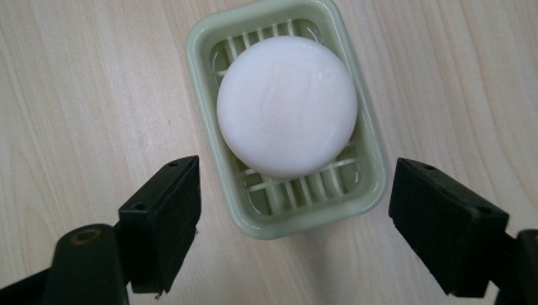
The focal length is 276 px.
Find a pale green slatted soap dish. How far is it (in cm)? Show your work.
Position in the image: (371, 172)
Endpoints: (208, 137), (366, 90)
Span in the image = sqrt((366 - 208)^2 + (137 - 90)^2) = 165 px
Real span: about 8.3 cm
Depth = focal length * real span / span in the image = 276 * 8.3 / 165 = 13.9 cm
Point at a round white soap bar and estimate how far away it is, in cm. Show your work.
Position in the image: (286, 106)
Endpoints: (250, 45), (323, 167)
Span in the image = sqrt((323 - 250)^2 + (167 - 45)^2) = 142 px
Real span: about 6.3 cm
Depth = focal length * real span / span in the image = 276 * 6.3 / 142 = 12.2 cm
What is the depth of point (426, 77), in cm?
17.1
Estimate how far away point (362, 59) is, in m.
0.171
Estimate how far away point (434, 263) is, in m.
0.075
